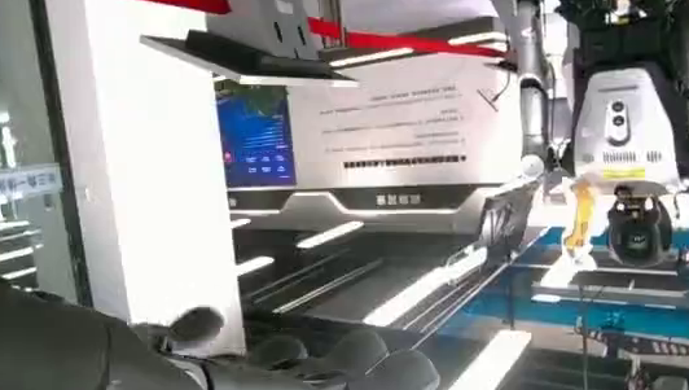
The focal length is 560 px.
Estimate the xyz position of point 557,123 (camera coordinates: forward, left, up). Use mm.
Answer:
(2227, -798, 269)

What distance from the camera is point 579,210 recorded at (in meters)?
2.031

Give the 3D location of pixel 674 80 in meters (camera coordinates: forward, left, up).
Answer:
(1.844, -1.007, 0.350)

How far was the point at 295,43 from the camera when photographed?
1386mm

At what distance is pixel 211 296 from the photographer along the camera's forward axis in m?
4.254

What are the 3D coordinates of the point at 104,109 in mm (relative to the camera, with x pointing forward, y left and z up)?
(3448, 1539, 549)

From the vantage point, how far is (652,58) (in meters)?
1.835

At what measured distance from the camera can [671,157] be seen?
1.838 meters

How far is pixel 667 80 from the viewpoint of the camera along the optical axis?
5.984 feet

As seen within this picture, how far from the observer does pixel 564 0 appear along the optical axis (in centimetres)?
197.7

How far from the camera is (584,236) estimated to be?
6.687 ft

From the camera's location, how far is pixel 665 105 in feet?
5.985
